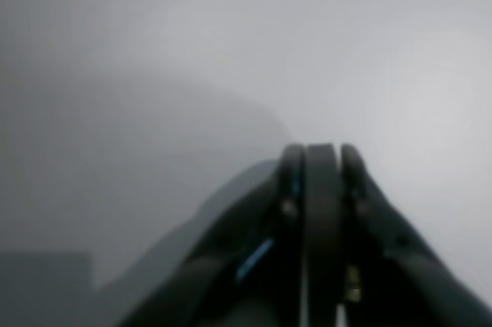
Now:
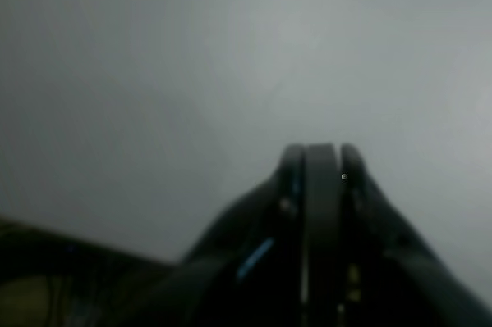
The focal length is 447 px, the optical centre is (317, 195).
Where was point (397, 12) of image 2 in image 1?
[56, 55]
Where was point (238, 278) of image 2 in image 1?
on the gripper
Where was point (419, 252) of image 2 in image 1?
on the gripper
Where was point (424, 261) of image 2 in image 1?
on the gripper
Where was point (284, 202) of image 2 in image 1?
on the gripper
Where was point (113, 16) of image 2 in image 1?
out of view
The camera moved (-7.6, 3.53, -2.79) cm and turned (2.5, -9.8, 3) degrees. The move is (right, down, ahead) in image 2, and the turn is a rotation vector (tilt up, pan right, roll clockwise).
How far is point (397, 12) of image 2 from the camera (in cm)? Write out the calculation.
Match in image 1: (56, 55)
Lens distortion: small
Corrected for the turn = (56, 55) rotated by (-2.5, 9.8, -3) degrees = (147, 97)
Parallax in x = 147 - 397 = -250 px
Pixels from centre = 147 - 317 = -170 px
Depth = (focal length × move right - pixels from centre × move ahead) / parallax = (447 × (-7.6) - (-170) × (-2.79)) / (-250) = (-3397.2 - 474.3) / (-250) = -3871.5 / (-250) = 15.5 cm
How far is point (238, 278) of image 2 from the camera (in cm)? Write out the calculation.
Match in image 1: it moves with the camera, so can't triangulate
Depth ≈ 7.8 cm
